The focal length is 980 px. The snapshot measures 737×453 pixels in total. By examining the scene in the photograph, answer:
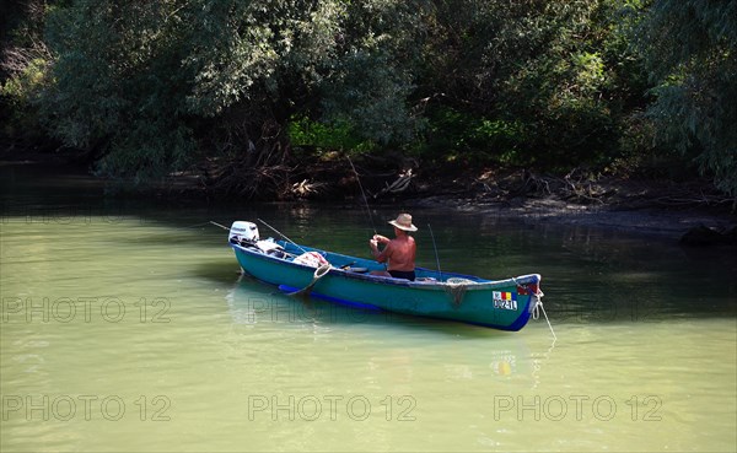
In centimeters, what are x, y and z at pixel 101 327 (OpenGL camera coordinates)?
(-357, -135, -1306)

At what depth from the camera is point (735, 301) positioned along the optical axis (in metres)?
14.6

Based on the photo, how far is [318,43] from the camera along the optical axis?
2366cm

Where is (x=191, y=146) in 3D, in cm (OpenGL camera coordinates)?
(-456, 205, -2508)

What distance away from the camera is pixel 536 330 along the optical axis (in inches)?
517

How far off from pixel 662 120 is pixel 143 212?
13925 mm

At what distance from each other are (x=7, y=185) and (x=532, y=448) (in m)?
27.5

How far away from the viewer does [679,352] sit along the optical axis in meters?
11.8

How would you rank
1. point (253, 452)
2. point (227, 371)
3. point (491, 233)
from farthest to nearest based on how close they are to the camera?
point (491, 233)
point (227, 371)
point (253, 452)

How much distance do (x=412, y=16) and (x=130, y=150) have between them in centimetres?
807

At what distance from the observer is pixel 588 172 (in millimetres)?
24953

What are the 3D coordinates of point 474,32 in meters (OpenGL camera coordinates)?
(2.95, 5.39, -27.11)

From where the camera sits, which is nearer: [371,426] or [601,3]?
[371,426]

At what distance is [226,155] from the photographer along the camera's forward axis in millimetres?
27672

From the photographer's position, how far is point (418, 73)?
2752 cm

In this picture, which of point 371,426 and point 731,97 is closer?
point 371,426

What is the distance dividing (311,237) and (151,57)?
302 inches

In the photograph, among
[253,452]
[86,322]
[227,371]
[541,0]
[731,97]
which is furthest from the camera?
[541,0]

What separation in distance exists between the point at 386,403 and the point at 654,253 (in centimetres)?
1053

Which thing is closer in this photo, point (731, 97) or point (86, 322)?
point (86, 322)

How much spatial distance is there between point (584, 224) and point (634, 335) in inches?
419

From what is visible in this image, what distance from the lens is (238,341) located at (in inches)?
489

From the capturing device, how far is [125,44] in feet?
80.5
